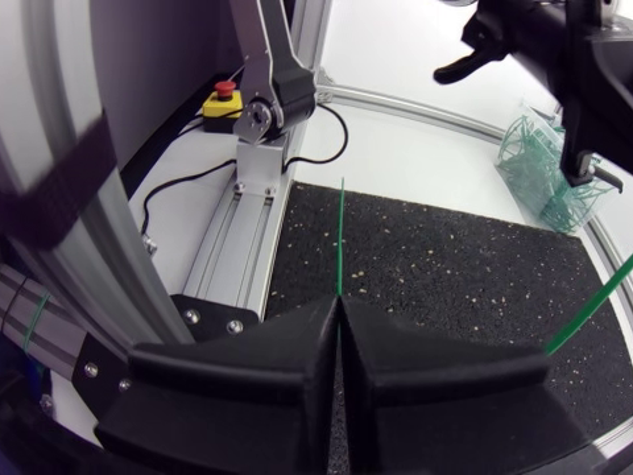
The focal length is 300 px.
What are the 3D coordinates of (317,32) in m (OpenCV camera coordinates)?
(-0.008, -0.438, 0.536)

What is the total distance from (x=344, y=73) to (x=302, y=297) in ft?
1.892

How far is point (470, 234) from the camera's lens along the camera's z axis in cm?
40.5

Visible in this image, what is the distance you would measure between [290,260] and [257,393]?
0.294 m

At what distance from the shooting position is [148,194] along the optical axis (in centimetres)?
37.9

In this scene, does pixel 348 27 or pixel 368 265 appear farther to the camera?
pixel 348 27

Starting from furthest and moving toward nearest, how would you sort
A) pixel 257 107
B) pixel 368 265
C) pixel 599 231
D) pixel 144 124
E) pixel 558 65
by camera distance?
pixel 144 124, pixel 599 231, pixel 368 265, pixel 257 107, pixel 558 65

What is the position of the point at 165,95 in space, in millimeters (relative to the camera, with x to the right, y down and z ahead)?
(-1070, -957, 1724)

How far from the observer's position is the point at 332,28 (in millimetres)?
564

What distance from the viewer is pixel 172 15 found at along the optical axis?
142.5cm

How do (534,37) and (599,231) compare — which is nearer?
(534,37)

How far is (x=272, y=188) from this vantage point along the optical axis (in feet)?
1.196

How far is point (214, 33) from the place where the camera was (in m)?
2.072

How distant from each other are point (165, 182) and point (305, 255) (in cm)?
24.3

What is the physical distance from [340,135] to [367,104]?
0.173 meters

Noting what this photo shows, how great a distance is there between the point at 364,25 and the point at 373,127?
0.249 metres

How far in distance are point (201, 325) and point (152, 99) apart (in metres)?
1.929

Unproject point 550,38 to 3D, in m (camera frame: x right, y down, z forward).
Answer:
(0.122, -0.105, 0.095)

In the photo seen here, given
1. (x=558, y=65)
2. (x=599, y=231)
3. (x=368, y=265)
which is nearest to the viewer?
(x=558, y=65)

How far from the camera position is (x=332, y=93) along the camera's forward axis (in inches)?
25.70

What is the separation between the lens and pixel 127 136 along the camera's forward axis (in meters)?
1.445

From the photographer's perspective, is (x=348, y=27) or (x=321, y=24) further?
(x=348, y=27)

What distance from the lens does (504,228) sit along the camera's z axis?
427 mm
